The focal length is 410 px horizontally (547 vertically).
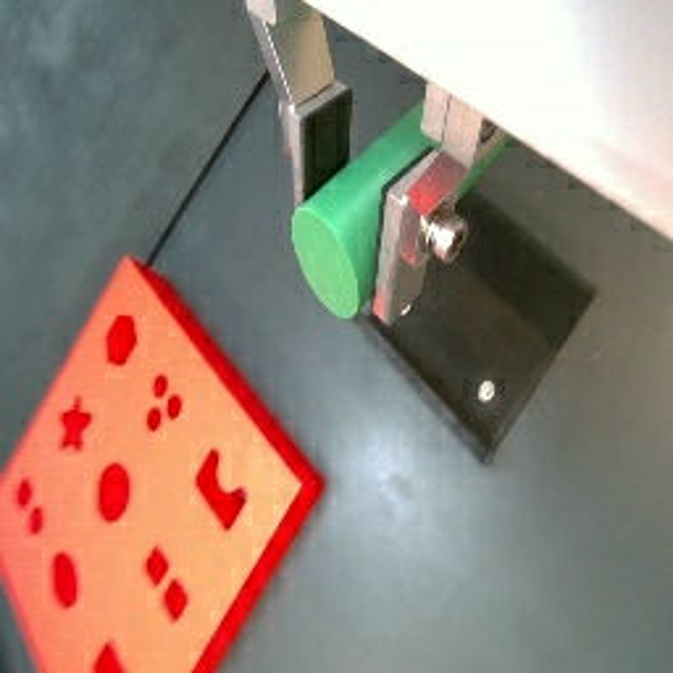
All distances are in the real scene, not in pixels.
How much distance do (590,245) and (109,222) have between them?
0.412 m

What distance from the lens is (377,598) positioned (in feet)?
0.971

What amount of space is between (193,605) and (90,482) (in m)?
0.125

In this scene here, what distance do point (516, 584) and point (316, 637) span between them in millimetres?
145

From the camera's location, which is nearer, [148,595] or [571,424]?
[571,424]

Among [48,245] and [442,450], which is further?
[48,245]

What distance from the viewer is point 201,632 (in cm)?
28.4

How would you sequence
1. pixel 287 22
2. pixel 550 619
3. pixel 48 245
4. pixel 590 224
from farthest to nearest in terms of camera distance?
pixel 48 245 > pixel 590 224 > pixel 550 619 > pixel 287 22

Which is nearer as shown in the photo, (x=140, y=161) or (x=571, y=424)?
(x=571, y=424)

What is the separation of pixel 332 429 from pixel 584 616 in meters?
0.188

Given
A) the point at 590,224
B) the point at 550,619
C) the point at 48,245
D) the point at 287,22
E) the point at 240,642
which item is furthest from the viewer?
the point at 48,245

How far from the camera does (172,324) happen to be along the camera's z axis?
0.336 metres

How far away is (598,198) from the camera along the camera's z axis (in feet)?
0.946

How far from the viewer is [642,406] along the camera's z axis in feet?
0.852

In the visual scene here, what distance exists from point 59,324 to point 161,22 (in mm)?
237

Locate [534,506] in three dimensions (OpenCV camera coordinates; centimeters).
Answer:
(13.7, 8.3, 27.1)

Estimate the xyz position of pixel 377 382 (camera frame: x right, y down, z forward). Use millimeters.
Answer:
(38, 25, 322)

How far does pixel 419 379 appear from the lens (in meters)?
0.255

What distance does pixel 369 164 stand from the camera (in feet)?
0.470

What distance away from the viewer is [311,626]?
0.308m

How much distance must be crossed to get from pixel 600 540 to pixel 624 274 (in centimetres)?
13.2

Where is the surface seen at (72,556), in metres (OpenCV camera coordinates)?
(-0.210, 0.133, 0.334)

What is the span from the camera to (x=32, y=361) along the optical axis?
0.406m
